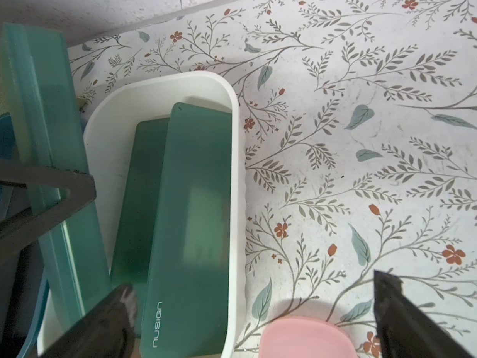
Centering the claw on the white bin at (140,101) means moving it 13cm to the left and 1cm up.
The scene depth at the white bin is 28cm.
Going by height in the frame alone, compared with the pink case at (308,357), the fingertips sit higher.
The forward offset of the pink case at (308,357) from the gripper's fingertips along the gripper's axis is 5cm.
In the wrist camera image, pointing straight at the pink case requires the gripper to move down.
